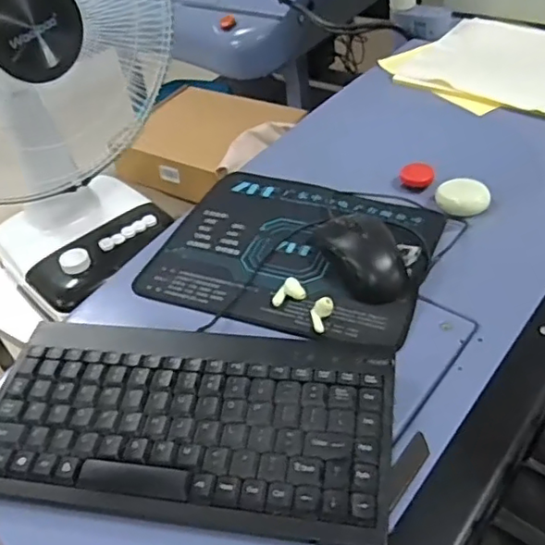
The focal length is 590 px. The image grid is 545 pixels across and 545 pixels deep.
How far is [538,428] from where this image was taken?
0.41m

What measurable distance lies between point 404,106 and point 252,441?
52.2 cm

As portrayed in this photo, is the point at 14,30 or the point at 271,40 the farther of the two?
the point at 271,40

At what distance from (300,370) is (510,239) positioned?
0.872 feet

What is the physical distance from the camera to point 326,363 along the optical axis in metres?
0.44

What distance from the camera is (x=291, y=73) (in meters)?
1.76

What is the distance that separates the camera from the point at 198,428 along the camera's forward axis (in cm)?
41.2

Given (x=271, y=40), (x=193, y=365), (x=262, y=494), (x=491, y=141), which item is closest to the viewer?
(x=262, y=494)

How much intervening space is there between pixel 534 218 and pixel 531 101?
0.22 meters

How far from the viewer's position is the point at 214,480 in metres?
0.39

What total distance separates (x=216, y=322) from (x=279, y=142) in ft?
1.22

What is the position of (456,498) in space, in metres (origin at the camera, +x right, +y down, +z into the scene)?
(0.121, 0.148, 0.390)

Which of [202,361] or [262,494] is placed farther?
[202,361]

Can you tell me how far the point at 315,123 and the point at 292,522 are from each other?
571 millimetres

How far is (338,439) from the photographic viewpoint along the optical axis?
1.291ft

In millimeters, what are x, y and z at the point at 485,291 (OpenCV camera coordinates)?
(183, 16, 511)

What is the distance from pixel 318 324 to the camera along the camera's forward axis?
0.49 meters

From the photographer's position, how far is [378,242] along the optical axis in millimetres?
519

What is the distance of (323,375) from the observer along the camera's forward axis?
0.43m

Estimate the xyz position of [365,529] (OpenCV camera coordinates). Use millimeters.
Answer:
(55, 154, 357)

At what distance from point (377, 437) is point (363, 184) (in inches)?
15.22

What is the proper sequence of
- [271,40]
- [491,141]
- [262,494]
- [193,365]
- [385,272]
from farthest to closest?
1. [271,40]
2. [491,141]
3. [385,272]
4. [193,365]
5. [262,494]

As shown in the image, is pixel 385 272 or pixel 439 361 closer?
pixel 439 361
